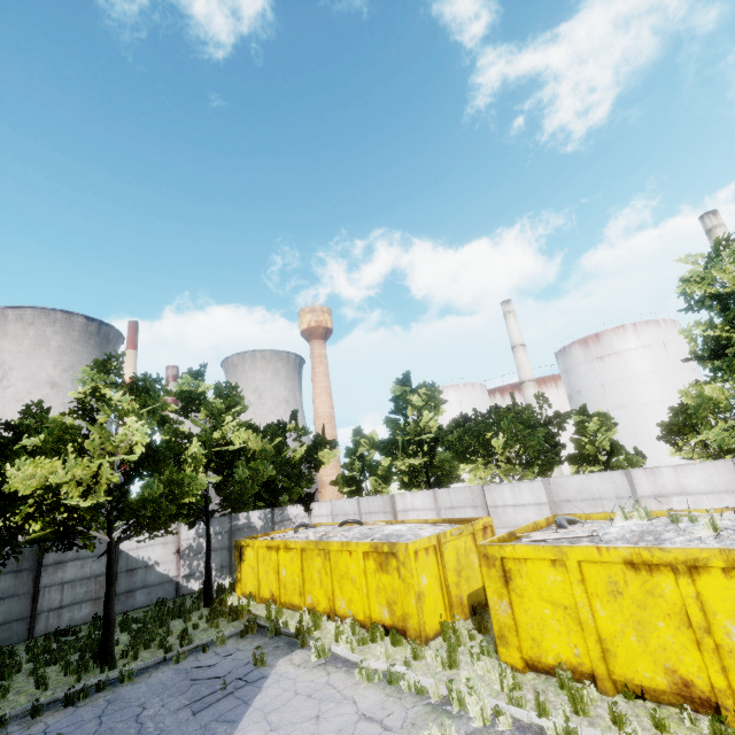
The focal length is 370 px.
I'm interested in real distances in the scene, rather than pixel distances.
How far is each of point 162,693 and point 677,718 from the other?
11.2m

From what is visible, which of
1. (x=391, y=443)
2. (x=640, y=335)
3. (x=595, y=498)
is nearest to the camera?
(x=595, y=498)

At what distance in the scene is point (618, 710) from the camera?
6621 millimetres

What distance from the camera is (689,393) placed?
16.8 meters

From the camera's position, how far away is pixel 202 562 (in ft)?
68.3

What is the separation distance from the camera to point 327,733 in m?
7.05

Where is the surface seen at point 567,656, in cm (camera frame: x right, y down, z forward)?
(416, 600, 763)

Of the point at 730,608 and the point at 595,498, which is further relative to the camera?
the point at 595,498

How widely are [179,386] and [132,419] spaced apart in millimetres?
6236

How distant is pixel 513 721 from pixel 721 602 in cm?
415

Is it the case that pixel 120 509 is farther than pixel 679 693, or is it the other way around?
pixel 120 509

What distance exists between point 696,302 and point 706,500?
25.8 ft

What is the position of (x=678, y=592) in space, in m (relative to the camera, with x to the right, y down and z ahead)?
(5.53, 3.99, 6.54)

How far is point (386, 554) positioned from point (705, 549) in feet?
25.6

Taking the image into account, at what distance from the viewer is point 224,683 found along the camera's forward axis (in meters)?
9.23

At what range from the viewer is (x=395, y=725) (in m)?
6.94

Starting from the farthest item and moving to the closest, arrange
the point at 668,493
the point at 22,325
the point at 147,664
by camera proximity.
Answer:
1. the point at 22,325
2. the point at 668,493
3. the point at 147,664

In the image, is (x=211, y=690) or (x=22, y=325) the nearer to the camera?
(x=211, y=690)

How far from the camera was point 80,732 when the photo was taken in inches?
323

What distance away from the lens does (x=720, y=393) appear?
51.4ft

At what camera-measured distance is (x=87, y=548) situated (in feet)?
43.6

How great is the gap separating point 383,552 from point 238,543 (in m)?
10.1

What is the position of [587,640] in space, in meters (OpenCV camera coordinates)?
(4.42, 5.48, 7.38)
